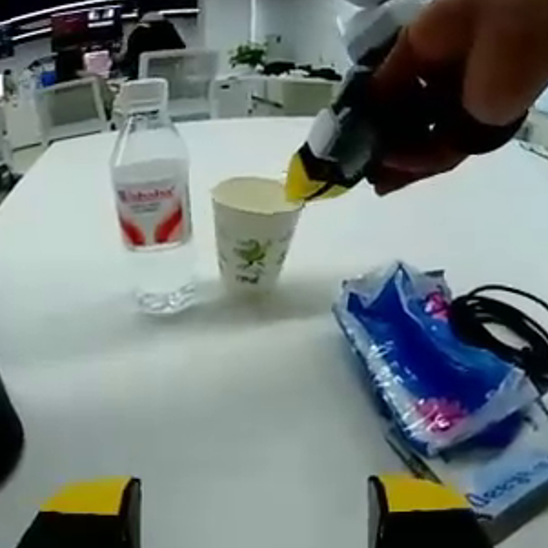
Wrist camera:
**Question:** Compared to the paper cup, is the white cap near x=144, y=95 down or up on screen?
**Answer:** up

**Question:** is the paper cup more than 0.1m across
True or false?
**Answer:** False.

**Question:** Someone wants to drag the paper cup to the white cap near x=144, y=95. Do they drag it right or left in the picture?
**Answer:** left

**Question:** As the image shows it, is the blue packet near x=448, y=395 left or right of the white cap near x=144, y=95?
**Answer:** right

